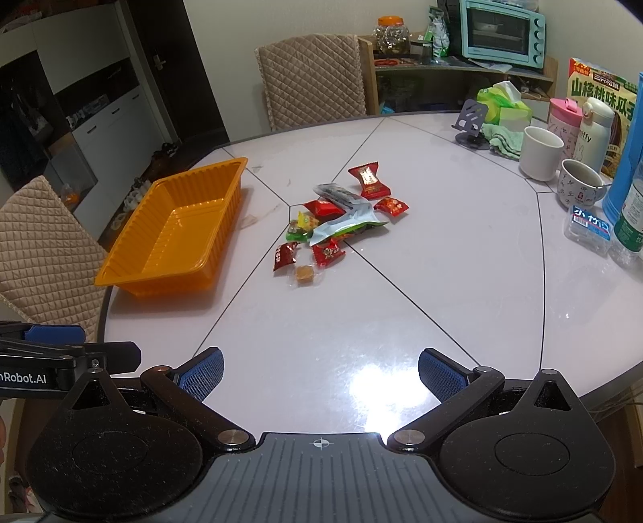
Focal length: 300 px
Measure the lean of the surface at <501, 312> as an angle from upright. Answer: 90 degrees
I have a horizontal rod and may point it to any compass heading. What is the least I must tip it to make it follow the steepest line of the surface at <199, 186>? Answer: 75 degrees
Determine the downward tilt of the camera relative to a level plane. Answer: 47 degrees
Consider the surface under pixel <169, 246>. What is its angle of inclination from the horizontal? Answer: 1 degree
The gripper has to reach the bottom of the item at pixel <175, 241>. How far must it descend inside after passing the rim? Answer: 65mm
